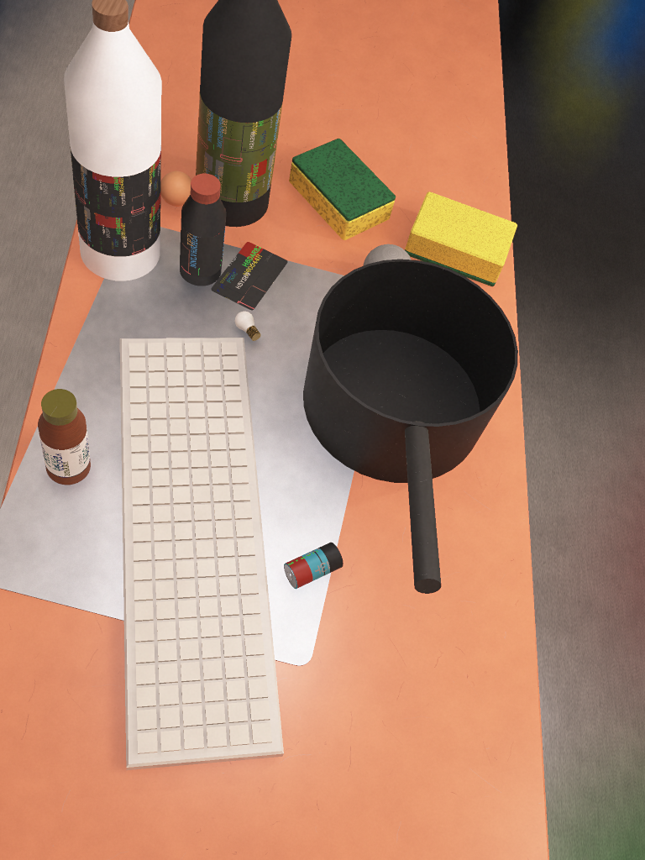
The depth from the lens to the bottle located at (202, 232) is 40 inches.
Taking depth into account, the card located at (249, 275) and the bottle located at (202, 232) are 4 inches apart.
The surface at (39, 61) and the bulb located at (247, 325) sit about 61 inches from each other.
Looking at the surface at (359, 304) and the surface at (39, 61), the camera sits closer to the surface at (359, 304).
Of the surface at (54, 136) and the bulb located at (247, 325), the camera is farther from the surface at (54, 136).
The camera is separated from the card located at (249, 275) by 43 inches.
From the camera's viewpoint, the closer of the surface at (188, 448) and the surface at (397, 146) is the surface at (188, 448).
